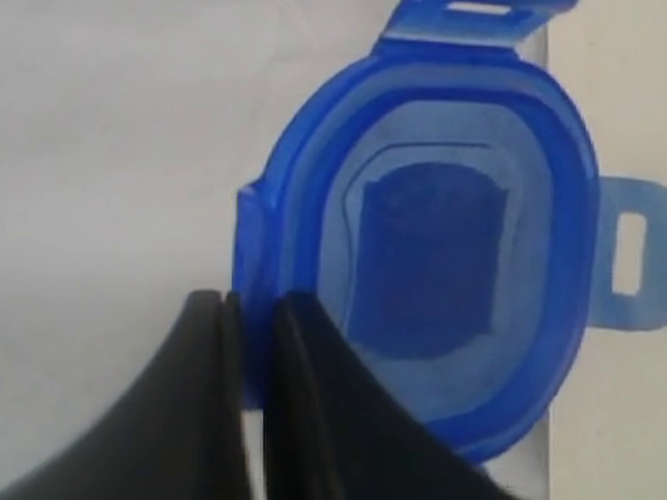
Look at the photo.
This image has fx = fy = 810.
The spot at (93, 474) is it farther from camera than the spot at (174, 278)? Answer yes or no. No
Compute the depth of the spot at (595, 341) in camera coordinates. Measure in mm. Approx. 495 millimeters
Between the spot at (93, 474) and the spot at (386, 462), how far is it? Measure in mm. Approx. 26 millimeters
Where along the depth axis is the spot at (384, 426), counting from the camera? Measure in mm. Approx. 84 millimeters
How far apart are the spot at (384, 426) and the spot at (174, 278) in real space, point to point? Measure in mm. Approx. 415 millimeters
Estimate how far from the lens the spot at (110, 149) is. Measure in mm. Approx. 475 millimeters
Tell me by how much the spot at (52, 146) is farther from the camera than the spot at (386, 462). Measure in mm. Approx. 392 millimeters
